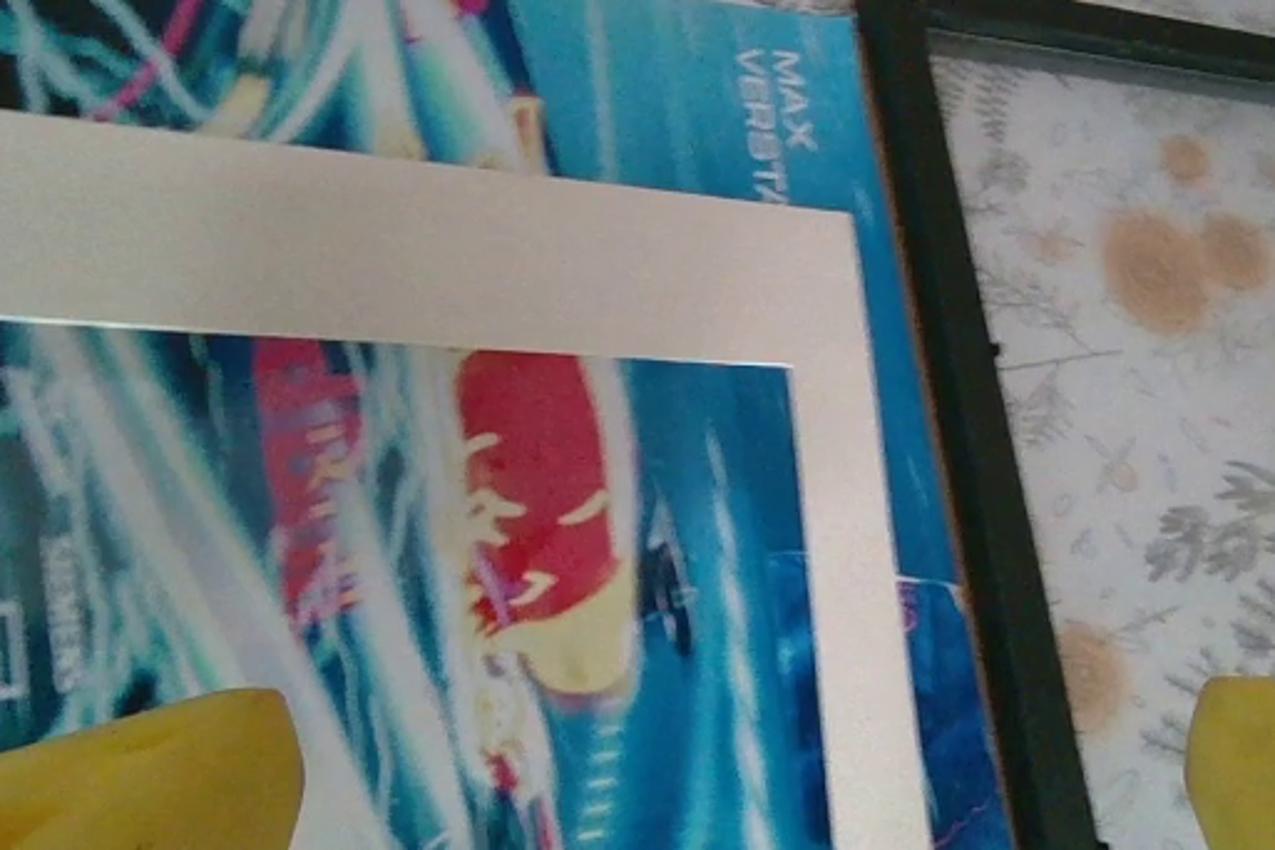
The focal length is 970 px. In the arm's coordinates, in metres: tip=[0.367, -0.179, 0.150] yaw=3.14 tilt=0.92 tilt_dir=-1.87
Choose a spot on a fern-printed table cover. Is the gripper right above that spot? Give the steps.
Fern-printed table cover: at (1271, 495)
Spot straight below the gripper: (526, 768)
Error right in the picture: about 0.233 m
Error up in the picture: about 0.080 m
Picture right, in the arm's axes = (cos(yaw), sin(yaw)) = (cos(3.14), sin(3.14)) = (-1.000, 0.002)
Picture up, in the arm's axes = (-sin(yaw), cos(yaw)) = (-0.002, -1.000)
Move = error right * picture right + error up * picture up = 0.233 * (-1.000, 0.002) + 0.080 * (-0.002, -1.000) = (-0.233, -0.080) m
Goal = tip + move = (0.367, -0.179) + (-0.233, -0.080) = (0.134, -0.259) m
Distance to move = sqrt((-0.233)^2 + (-0.080)^2) = 0.246 m
Lined up (within 0.02 m)? 0.246 >= 0.02, so no
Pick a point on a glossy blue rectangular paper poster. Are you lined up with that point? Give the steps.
Glossy blue rectangular paper poster: at (123, 18)
Spot straight below the gripper: (526, 768)
Error right in the picture: about -0.110 m
Error up in the picture: about 0.169 m
Picture right, in the arm's axes = (cos(yaw), sin(yaw)) = (cos(3.14), sin(3.14)) = (-1.000, 0.002)
Picture up, in the arm's axes = (-sin(yaw), cos(yaw)) = (-0.002, -1.000)
Move = error right * picture right + error up * picture up = -0.110 * (-1.000, 0.002) + 0.169 * (-0.002, -1.000) = (0.110, -0.169) m
Goal = tip + move = (0.367, -0.179) + (0.110, -0.169) = (0.477, -0.348) m
Distance to move = sqrt(0.110^2 + (-0.169)^2) = 0.202 m
Lined up (within 0.02 m)? 0.202 >= 0.02, so no
